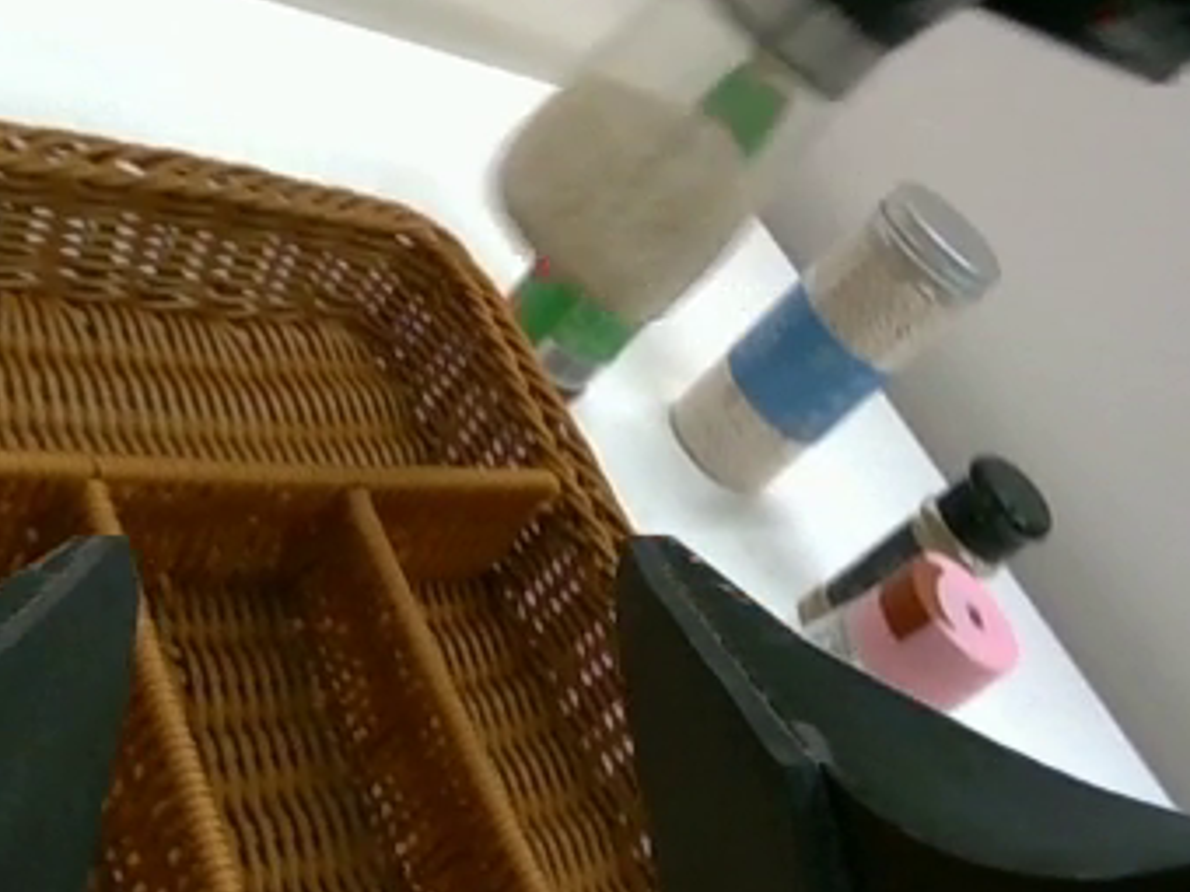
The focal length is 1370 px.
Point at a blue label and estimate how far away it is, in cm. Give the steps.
Location: (792, 362)
Opposite edges: (756, 326), (839, 417)
Apparent size = √((839 − 756)² + (417 − 326)²) = 123 px
Actual size ≈ 5.4 cm
Distance = focal length × actual size ÷ apparent size = 1370 × 5.4 ÷ 123 = 60.1 cm
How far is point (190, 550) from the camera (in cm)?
38.4
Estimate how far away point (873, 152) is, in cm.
89.4
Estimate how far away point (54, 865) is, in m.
0.118
